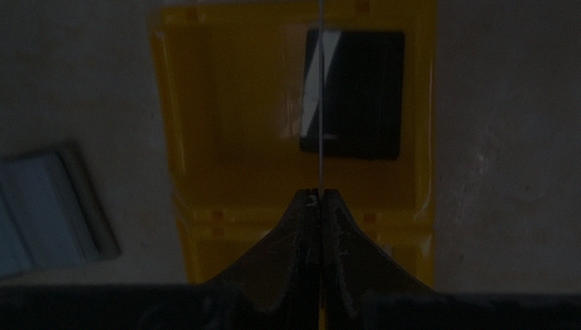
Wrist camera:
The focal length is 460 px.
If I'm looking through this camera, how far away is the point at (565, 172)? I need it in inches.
It's about 11.2 inches away.
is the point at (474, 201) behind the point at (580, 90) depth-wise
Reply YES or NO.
YES
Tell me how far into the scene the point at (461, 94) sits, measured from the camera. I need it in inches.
It's roughly 11.3 inches from the lens.
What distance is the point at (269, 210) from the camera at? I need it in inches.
10.3 inches from the camera.
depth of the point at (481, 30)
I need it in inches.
10.7 inches, roughly.
